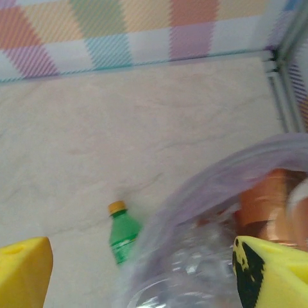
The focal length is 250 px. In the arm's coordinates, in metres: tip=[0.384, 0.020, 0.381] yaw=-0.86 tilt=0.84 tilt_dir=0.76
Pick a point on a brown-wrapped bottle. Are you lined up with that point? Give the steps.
Brown-wrapped bottle: pixel (269, 205)
Where the gripper would land if lowered vertically: (148, 251)
Gap right in the image ≈ 0.092 m
Gap up in the image ≈ 0.032 m
Image right, in the arm's axes = (cos(yaw), sin(yaw)) = (cos(-0.86), sin(-0.86)) = (0.652, -0.758)
Image up, in the arm's axes = (-sin(yaw), cos(yaw)) = (0.758, 0.652)
Move = gap right × image right + gap up × image up = 0.092 × (0.652, -0.758) + 0.032 × (0.758, 0.652) = (0.084, -0.049) m
New position = tip + move = (0.384, 0.020) + (0.084, -0.049) = (0.468, -0.029) m
Length of the move = √(0.084² + (-0.049)²) = 0.097 m
Lined up (within 0.02 m)? 0.097 ≥ 0.02, so no
